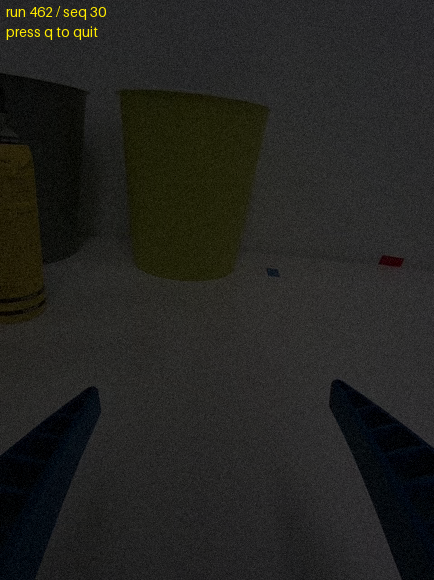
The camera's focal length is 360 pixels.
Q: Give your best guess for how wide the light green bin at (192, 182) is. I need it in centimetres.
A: 16.9 cm
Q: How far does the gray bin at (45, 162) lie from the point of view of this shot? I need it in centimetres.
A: 43.9 cm
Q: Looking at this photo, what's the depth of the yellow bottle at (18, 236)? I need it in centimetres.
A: 31.5 cm
